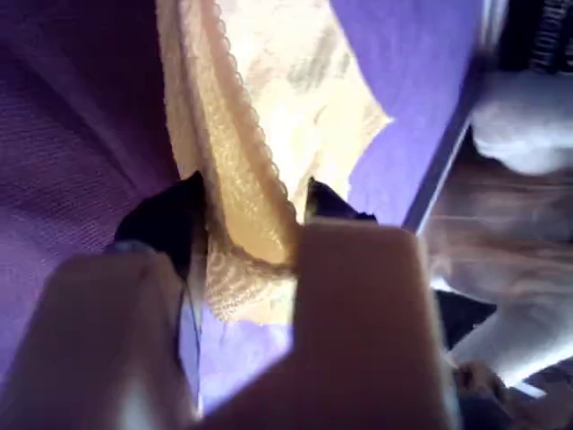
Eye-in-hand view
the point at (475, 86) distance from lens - 68.8 cm.
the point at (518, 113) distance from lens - 66.4 cm.
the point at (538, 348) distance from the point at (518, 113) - 41.1 cm.
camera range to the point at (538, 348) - 80.3 cm.
